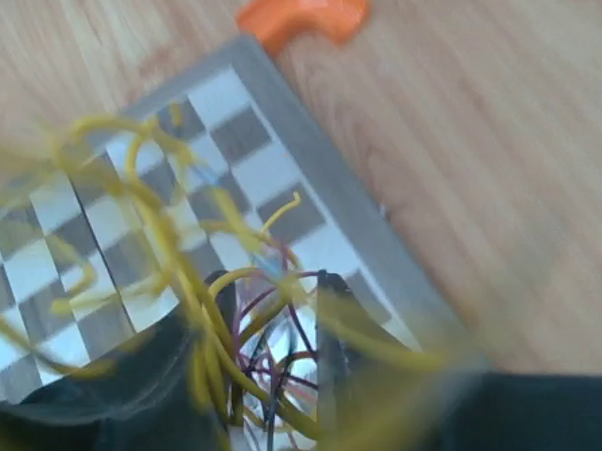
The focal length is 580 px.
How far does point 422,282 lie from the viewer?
0.283m

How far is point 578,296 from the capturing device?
0.943 ft

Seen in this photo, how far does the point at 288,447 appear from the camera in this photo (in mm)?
269

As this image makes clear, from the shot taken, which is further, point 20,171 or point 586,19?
point 20,171

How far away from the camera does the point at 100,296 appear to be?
319 millimetres

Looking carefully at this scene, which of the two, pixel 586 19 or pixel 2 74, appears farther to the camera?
pixel 2 74

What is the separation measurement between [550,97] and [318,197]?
5.71 inches

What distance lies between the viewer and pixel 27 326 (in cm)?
32.4

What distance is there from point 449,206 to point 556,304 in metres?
0.074

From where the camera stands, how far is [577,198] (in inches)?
11.99

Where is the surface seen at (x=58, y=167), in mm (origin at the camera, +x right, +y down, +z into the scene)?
(-152, -36, 360)

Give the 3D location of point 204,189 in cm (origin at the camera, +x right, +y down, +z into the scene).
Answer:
(-5.6, -2.1, 33.0)

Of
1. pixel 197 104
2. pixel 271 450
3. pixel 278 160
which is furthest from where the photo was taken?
pixel 197 104

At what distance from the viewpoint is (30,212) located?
0.352 metres

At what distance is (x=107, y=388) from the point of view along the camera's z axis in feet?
0.251

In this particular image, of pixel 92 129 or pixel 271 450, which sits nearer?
pixel 271 450

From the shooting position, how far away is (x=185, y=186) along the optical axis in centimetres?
33.3

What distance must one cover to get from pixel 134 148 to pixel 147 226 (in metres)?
0.054

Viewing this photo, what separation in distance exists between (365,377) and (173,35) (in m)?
0.380

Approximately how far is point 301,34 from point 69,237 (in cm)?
19.7

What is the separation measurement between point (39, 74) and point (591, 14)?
1.244 ft

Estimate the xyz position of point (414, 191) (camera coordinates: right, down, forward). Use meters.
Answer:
(0.063, -0.019, 0.326)

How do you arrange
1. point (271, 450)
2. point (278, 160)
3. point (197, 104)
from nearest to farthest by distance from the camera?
point (271, 450), point (278, 160), point (197, 104)
